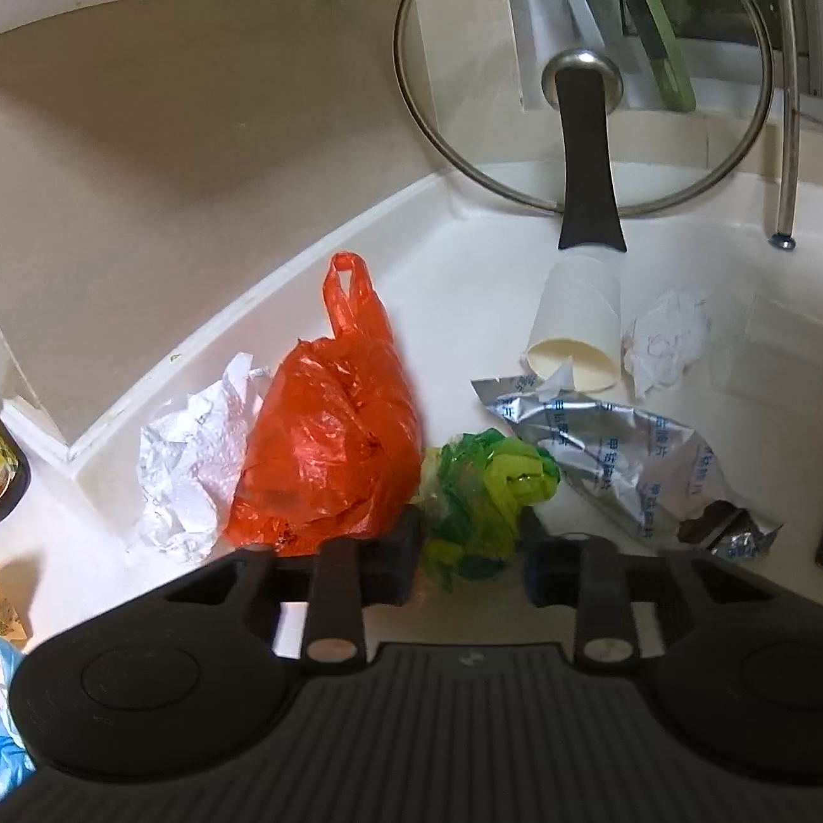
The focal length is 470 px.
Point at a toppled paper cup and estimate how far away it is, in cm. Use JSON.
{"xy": [576, 326], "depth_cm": 23.9}
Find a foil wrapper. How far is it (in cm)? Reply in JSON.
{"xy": [642, 467], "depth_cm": 17.2}
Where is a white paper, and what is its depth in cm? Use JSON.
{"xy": [192, 449], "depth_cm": 16.7}
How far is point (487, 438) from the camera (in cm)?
16.5
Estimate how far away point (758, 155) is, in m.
0.37
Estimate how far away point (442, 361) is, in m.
0.28
